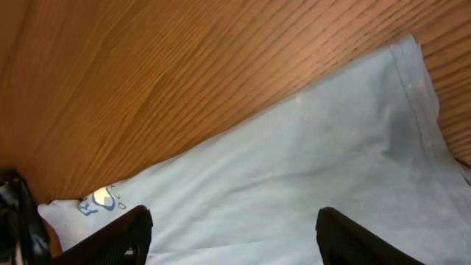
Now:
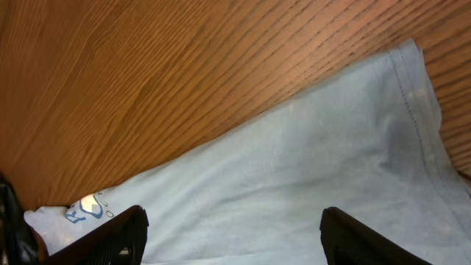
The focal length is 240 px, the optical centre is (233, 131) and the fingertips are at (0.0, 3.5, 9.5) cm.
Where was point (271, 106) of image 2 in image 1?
[280, 99]
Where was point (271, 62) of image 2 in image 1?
[280, 58]
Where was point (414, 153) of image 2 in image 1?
[413, 140]
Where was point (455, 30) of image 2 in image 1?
[451, 26]
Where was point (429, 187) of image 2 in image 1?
[427, 172]
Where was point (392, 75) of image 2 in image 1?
[393, 68]
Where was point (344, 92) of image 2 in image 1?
[348, 84]
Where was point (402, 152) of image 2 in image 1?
[402, 139]
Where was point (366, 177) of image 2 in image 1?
[369, 165]
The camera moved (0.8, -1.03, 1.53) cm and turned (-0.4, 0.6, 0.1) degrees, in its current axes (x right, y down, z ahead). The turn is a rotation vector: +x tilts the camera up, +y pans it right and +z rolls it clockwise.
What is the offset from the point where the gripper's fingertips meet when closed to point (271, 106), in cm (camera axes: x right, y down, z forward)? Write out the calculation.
In image 1: (280, 99)
Lens distortion: small
Without the rotation = (280, 99) rotated by (0.4, -0.6, -0.1) degrees = (277, 97)
Parallax in y = 97 - 106 = -9 px, too small to triangulate
Depth ≈ 22.6 cm
Right of the camera = (x - centre x) × depth / focal length = (271 - 233) × 22.6 / 240 = 3.6 cm
Down from the camera = (y - centre y) × depth / focal length = (106 - 131) × 22.6 / 240 = -2.4 cm
Offset = (right, down, depth) - fingertips = (3.6, -2.4, 22.6) - (0.0, 3.5, 9.5) = (3.6, -5.9, 13.1) cm
Between the fingers? no
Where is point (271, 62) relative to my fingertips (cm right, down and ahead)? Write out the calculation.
In image 1: (280, 58)
Lens distortion: small
Without the rotation = (280, 58) rotated by (0.4, -0.6, -0.1) degrees = (277, 56)
Parallax in x = 277 - 271 = 6 px, too small to triangulate
Depth ≈ 21.5 cm
Right of the camera = (x - centre x) × depth / focal length = (271 - 233) × 21.5 / 240 = 3.4 cm
Down from the camera = (y - centre y) × depth / focal length = (62 - 131) × 21.5 / 240 = -6.2 cm
Offset = (right, down, depth) - fingertips = (3.4, -6.2, 21.5) - (0.0, 3.5, 9.5) = (3.4, -9.7, 12.0) cm
Between the fingers? no
